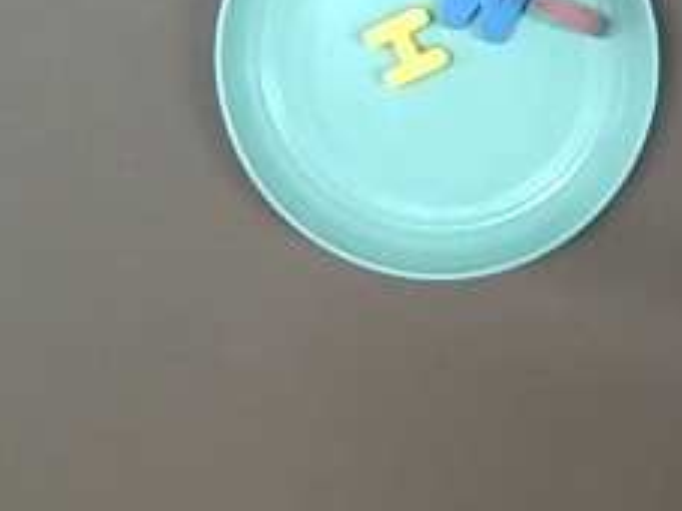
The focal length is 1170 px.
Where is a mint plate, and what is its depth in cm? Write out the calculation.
Location: (443, 196)
Edge pixels: (214, 61), (662, 61)
Apparent span = 662 - 214 = 448 px
True span: about 20.1 cm
Depth = focal length * true span / apparent span = 1170 * 20.1 / 448 = 52.5 cm
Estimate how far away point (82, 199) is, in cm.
56.2
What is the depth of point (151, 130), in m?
0.553
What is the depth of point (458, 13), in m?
0.533
